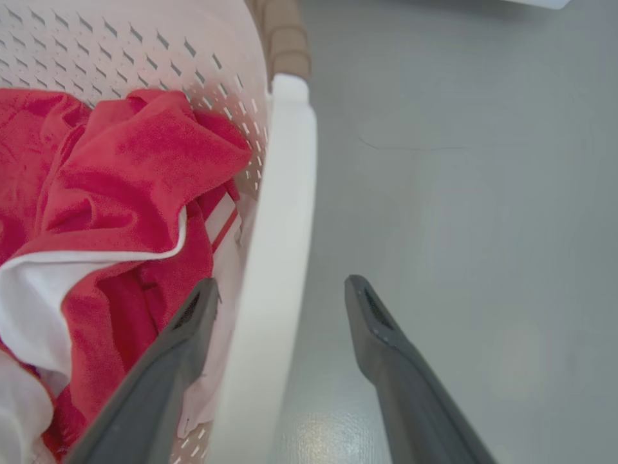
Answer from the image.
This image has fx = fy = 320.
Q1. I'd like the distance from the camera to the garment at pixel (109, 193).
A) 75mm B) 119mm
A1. B) 119mm

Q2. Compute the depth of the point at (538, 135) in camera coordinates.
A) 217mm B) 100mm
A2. A) 217mm

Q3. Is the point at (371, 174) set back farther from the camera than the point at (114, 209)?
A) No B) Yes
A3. B) Yes

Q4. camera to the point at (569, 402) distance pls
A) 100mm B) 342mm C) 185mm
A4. C) 185mm

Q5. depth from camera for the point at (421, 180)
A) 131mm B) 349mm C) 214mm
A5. C) 214mm

